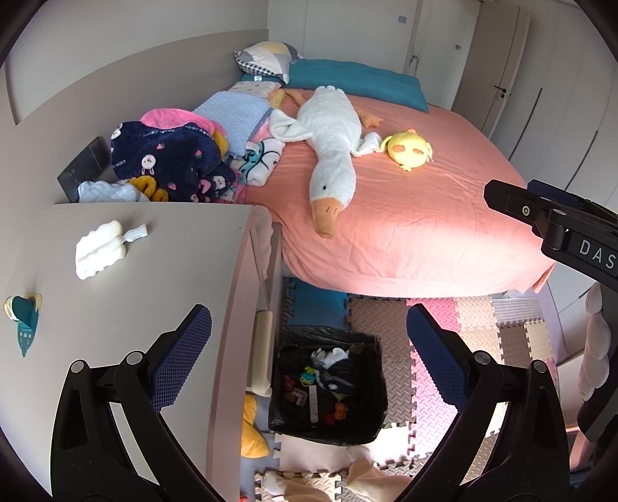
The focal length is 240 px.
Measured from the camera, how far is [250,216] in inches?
11.47

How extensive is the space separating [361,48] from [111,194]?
2.76 m

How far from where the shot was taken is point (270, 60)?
47.90 inches

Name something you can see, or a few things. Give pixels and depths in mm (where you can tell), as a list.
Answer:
- plush goose [332, 155]: 721 mm
- beige dresser [155, 270]: 225 mm
- teal scrap [25, 321]
- bin [328, 386]: 764 mm
- pink bed [406, 216]: 730 mm
- white wad [101, 247]

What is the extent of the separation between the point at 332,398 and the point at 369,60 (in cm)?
298.5

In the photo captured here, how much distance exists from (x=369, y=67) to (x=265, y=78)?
0.80 m

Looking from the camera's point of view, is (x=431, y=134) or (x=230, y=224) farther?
(x=431, y=134)

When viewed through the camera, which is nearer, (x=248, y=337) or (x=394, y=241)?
(x=248, y=337)

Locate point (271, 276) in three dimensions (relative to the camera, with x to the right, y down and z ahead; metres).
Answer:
(-0.099, 0.078, 0.607)

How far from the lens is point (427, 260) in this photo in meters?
0.80

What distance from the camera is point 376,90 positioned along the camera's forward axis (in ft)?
4.58

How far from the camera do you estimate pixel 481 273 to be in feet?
2.75

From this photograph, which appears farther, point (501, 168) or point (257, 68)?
point (257, 68)

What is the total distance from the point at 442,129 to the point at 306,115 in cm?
102.3

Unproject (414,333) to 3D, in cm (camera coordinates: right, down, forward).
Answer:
(4.7, 4.0, 9.6)

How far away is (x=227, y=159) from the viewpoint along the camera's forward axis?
69.4 centimetres

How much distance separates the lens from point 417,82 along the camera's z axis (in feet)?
4.82

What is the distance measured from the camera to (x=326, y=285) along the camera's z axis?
92.9cm
